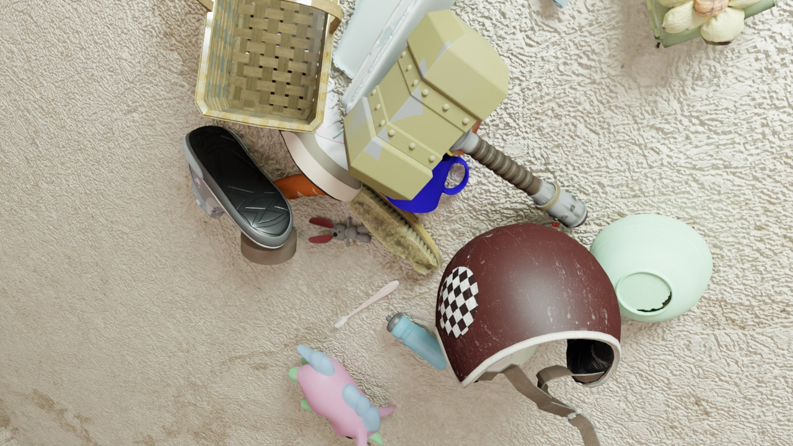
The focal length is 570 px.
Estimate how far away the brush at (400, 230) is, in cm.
87.9
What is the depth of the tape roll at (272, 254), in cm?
97.1
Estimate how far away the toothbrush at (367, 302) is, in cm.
100.4
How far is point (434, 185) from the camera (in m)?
0.758
